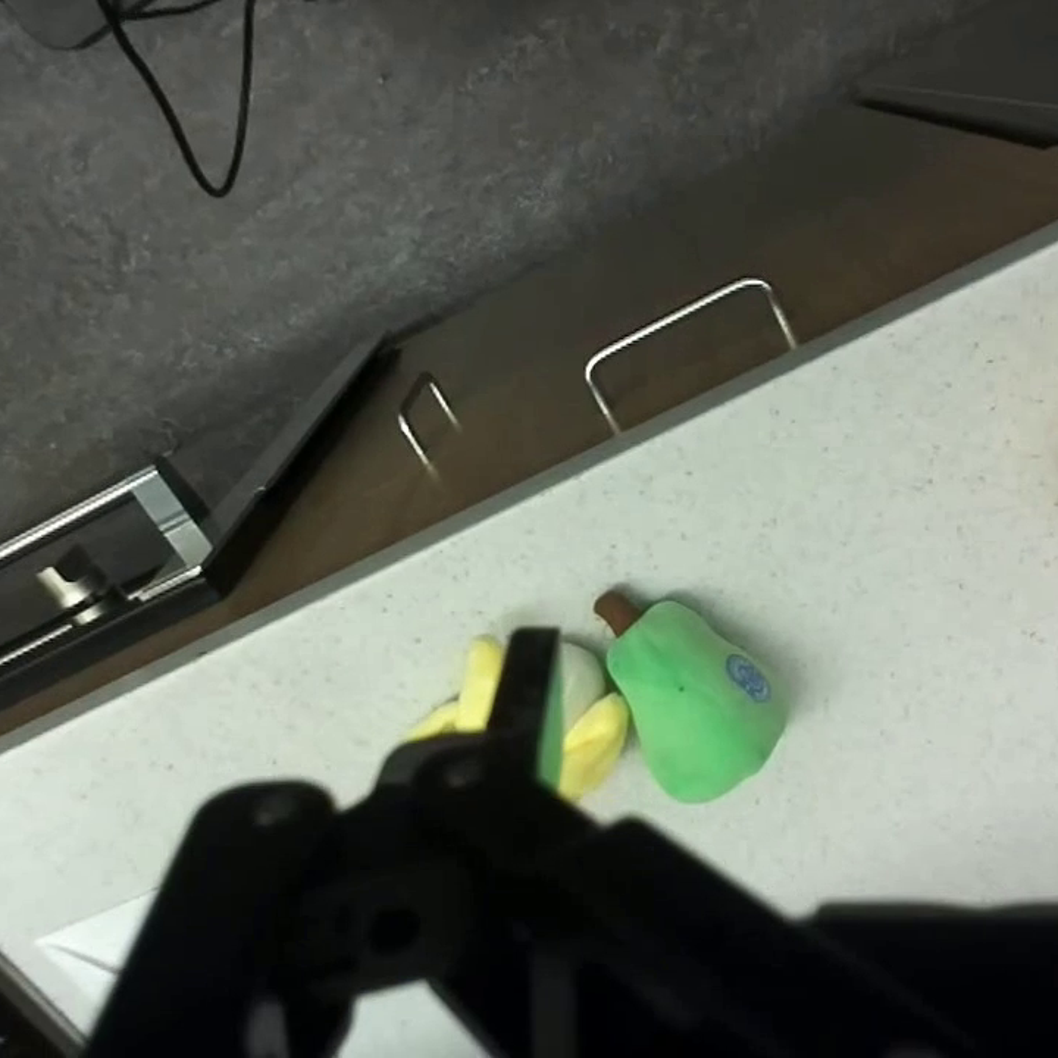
Input: Tell me how wide the green pear plush at (x=698, y=688) is. Reply in plain English.
Output: Something like 5.6cm.
Input: Estimate the actual length of the green pear plush at (x=698, y=688). Reply in plain English.
Output: Somewhere around 8.3cm.
Input: Checking: how far is the green pear plush at (x=698, y=688) from my camera right now? Reply in plain English.
Output: It's about 44.7cm away.
